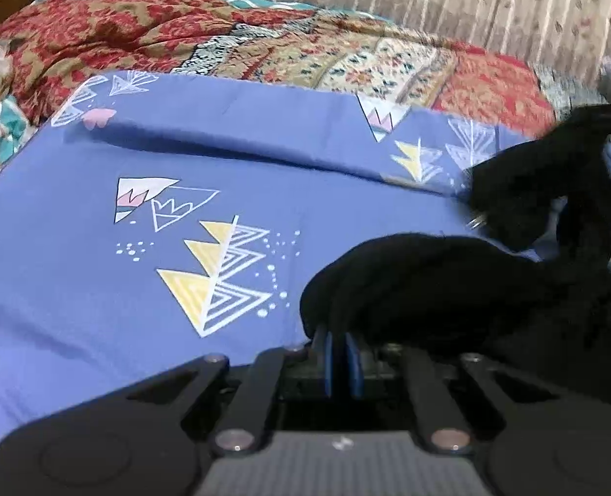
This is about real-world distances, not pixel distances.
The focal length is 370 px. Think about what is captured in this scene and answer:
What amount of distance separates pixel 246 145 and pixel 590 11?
4.648 ft

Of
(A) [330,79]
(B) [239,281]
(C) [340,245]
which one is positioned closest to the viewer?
(B) [239,281]

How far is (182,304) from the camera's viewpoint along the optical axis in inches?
10.11

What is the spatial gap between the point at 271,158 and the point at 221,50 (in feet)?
1.000

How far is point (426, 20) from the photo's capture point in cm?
103.4

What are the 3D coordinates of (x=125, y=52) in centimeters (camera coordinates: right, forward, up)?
(-40.6, 64.5, 42.1)

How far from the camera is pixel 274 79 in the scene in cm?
54.3

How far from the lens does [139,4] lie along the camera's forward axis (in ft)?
2.065

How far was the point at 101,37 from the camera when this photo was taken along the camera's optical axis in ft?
1.958

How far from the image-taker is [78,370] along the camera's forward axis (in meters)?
0.199

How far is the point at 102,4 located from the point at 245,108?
1.845 ft

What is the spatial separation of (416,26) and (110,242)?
1204 mm

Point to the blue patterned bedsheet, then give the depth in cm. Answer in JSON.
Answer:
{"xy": [87, 252], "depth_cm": 29.3}

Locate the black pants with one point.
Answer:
(456, 291)

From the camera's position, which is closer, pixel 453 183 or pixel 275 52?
pixel 453 183

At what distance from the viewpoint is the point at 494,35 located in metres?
1.025

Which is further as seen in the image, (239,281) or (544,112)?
(544,112)

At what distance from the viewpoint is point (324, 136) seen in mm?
473

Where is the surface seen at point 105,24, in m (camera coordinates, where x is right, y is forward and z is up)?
(-0.444, 0.586, 0.470)
